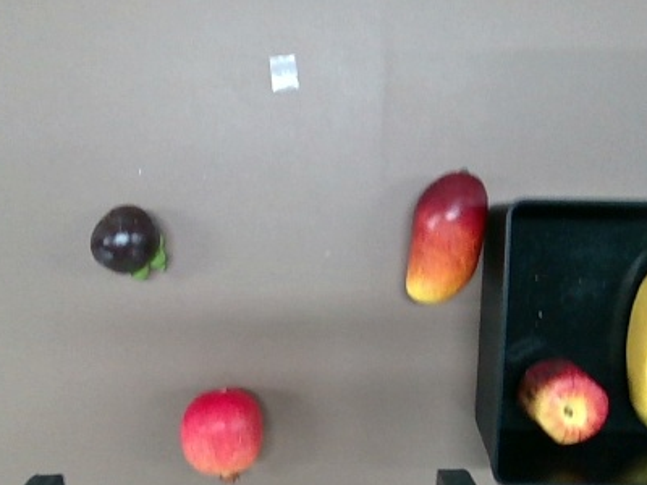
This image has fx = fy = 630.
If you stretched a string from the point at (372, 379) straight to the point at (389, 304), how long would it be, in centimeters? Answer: Roughly 7.5 cm.
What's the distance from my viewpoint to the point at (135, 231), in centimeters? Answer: It's roughly 54.3 cm from the lens.
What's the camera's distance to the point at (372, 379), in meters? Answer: Roughly 0.611 m.
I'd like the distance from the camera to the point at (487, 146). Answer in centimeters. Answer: Roughly 58.7 cm.
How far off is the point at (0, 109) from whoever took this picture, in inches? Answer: Estimated at 22.7 in.
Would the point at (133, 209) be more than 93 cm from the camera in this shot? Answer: no
